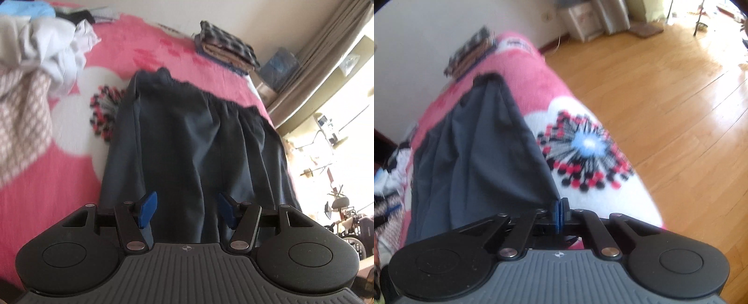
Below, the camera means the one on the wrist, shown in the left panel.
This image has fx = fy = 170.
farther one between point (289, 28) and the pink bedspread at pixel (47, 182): Point (289, 28).
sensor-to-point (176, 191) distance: 21.2 cm.
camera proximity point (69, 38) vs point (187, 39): Point (69, 38).
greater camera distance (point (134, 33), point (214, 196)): Point (134, 33).
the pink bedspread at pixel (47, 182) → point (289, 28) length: 180.0 cm.
